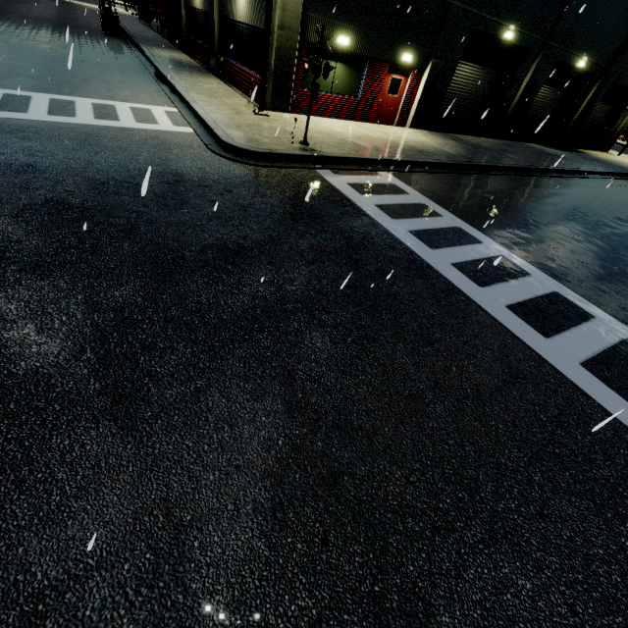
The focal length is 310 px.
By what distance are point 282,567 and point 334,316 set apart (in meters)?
2.99

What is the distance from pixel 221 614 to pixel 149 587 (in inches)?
20.7

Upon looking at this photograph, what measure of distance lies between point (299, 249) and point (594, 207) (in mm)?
14129

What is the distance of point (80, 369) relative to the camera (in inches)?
127

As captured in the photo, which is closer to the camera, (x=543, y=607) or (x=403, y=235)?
(x=543, y=607)

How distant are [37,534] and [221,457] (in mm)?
1313

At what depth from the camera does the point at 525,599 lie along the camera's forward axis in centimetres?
253

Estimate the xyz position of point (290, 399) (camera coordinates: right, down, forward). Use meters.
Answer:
(-0.25, 0.94, 3.46)

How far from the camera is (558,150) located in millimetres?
22516

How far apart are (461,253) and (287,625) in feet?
23.0

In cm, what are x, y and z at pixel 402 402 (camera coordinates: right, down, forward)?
(105, 105, 372)

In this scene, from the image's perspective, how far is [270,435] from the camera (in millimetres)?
3113

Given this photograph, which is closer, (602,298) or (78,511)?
(78,511)

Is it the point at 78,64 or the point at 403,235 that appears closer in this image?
the point at 403,235

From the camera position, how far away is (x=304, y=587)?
2.31 meters

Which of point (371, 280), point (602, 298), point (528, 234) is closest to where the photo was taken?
point (371, 280)

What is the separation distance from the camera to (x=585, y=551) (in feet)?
9.46

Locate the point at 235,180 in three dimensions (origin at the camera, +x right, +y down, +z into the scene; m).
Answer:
(-1.93, -3.27, 7.67)

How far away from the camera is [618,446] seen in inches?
152

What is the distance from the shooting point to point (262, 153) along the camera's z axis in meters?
8.83

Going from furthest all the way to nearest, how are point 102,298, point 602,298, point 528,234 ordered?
point 528,234 → point 602,298 → point 102,298

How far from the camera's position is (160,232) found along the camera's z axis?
5367mm

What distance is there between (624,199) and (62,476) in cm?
2261
